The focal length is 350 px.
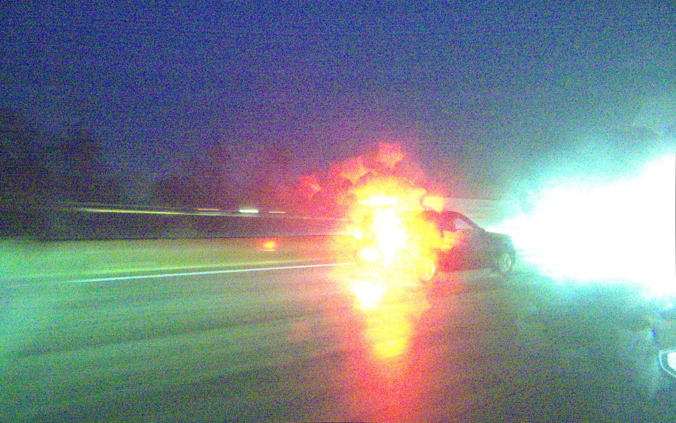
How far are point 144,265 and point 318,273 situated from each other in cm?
551

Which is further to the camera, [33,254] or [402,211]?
[402,211]

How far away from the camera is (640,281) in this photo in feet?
26.6

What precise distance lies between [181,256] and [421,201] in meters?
24.0

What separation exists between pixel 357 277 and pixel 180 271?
4652mm

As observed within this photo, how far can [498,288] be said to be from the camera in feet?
23.5

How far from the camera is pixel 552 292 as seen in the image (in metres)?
6.81

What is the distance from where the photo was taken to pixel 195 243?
10103 mm

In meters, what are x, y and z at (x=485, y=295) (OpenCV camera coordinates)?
(2.74, 1.48, 6.56)

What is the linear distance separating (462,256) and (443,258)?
834 mm

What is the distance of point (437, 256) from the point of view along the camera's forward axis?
8141 mm

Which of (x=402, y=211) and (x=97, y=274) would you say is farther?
(x=402, y=211)

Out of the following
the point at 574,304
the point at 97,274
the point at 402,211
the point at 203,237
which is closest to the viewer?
the point at 574,304

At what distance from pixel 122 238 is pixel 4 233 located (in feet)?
7.70

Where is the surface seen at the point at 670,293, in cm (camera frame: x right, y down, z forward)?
(650, 149, 683)

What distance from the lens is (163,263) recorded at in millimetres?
9490

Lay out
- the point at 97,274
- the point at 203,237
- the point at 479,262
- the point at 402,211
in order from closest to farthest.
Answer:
the point at 97,274
the point at 203,237
the point at 479,262
the point at 402,211

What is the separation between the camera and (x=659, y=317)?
17.1 feet

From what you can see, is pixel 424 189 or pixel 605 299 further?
pixel 424 189

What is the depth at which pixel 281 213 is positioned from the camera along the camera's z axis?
7.62 m

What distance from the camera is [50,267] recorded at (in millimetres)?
8261

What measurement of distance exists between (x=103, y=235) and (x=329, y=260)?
255 inches

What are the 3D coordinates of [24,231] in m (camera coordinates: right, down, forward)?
(-7.51, 0.40, 8.22)
